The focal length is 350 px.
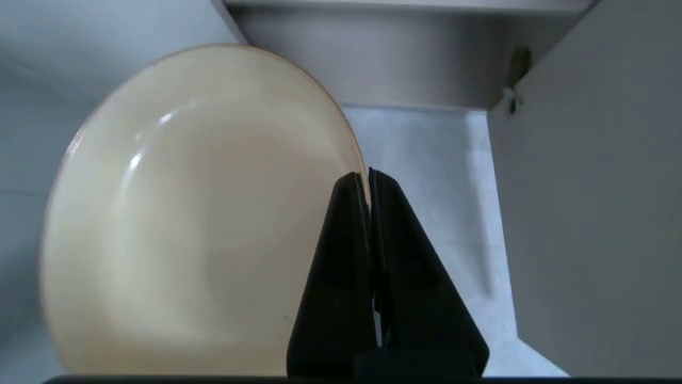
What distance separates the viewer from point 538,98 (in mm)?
426

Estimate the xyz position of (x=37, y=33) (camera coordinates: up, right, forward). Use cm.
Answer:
(19.6, -37.9, 43.6)

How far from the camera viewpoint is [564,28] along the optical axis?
36.6 centimetres

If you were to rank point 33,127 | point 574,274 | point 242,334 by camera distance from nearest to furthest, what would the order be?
point 242,334
point 574,274
point 33,127

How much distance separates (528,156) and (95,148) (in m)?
0.479

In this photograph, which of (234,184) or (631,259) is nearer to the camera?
(234,184)

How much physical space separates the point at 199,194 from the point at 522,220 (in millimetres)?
478

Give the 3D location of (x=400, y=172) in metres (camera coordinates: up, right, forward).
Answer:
(0.037, 0.127, 0.738)

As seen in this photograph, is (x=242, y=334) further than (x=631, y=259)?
No

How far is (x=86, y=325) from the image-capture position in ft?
0.515

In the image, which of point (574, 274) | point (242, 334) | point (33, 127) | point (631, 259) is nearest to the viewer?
point (242, 334)

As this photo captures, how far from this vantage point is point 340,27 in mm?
653

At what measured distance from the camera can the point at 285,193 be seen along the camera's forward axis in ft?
0.580

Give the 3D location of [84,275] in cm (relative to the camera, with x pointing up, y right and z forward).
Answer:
(-4.1, -12.1, 16.4)

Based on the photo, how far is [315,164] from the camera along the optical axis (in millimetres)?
171

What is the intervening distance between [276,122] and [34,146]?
68.6 centimetres

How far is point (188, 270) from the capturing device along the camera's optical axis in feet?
0.586

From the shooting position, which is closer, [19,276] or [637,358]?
[637,358]

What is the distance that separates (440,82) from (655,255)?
0.436 meters

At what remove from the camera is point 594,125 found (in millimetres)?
322

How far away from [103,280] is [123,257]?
0.013 metres

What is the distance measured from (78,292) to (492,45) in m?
0.669

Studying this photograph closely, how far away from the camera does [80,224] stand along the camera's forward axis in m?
0.167
